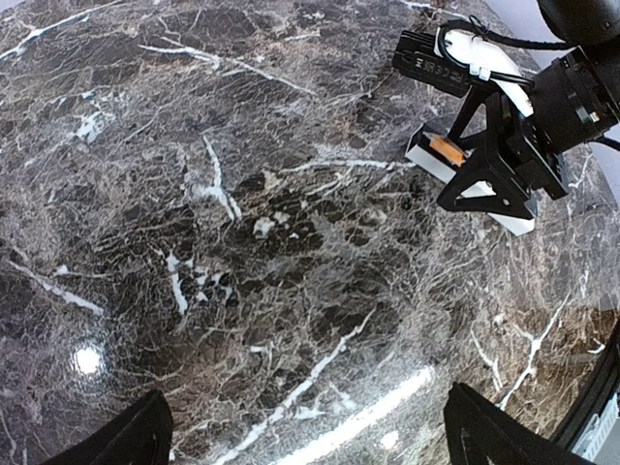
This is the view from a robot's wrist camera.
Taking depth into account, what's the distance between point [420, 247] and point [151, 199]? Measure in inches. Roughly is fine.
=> 8 inches
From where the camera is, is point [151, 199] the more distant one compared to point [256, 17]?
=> no
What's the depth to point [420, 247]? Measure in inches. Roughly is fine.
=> 10 inches
